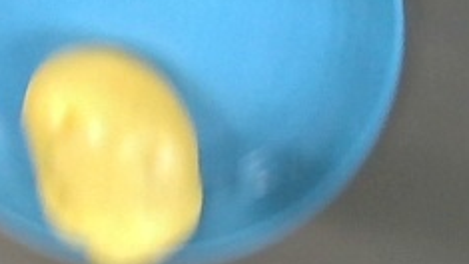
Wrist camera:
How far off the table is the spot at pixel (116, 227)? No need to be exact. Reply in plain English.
Relative to the table, the height of the spot at pixel (116, 227) is 41 mm.

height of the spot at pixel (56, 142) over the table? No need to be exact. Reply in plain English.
Measured up from the table, the spot at pixel (56, 142) is at 38 mm.

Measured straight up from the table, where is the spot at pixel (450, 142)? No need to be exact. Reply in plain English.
The spot at pixel (450, 142) is 0 mm above the table.

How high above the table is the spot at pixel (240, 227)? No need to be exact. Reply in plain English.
Measured up from the table, the spot at pixel (240, 227) is at 17 mm.

